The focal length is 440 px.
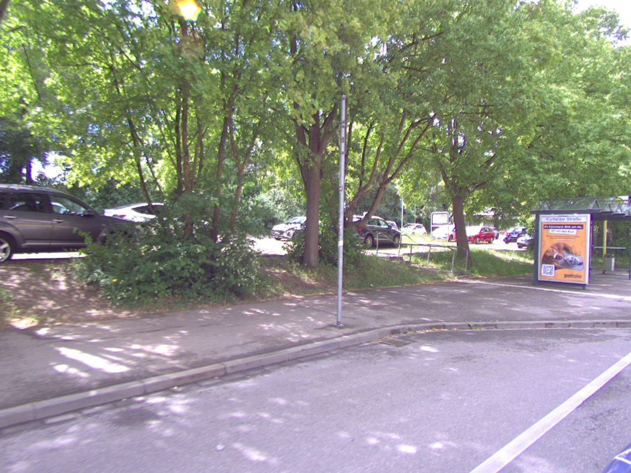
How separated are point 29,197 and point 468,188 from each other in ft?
51.6

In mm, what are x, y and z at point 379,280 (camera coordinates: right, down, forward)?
(1751, 1192, 12466)

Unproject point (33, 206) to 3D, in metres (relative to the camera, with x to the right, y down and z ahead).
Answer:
(-6.77, -0.68, 9.99)

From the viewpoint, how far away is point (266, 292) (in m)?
9.61

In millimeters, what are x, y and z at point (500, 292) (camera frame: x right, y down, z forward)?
(4752, 1385, 11858)

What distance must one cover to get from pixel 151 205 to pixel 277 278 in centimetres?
349

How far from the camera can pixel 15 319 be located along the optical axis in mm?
6059

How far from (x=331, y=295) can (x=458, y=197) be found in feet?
35.0

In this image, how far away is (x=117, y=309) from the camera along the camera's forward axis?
7253 mm

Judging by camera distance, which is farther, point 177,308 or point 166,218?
point 166,218

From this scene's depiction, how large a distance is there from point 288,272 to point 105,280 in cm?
502

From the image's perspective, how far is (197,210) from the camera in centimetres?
796

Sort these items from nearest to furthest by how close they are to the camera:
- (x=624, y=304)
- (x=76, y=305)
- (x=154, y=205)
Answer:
(x=76, y=305) < (x=154, y=205) < (x=624, y=304)

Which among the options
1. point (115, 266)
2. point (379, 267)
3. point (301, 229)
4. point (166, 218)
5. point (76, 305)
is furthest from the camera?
point (379, 267)

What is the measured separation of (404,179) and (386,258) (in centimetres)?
658

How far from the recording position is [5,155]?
24.5 m

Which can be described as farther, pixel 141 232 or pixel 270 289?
pixel 270 289

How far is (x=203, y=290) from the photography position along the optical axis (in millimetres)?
8695

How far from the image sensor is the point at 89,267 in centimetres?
837

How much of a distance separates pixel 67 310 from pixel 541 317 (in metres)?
8.35

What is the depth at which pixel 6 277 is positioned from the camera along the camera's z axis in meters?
7.39

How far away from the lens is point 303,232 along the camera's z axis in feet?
41.8

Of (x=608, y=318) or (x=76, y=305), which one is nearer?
(x=76, y=305)
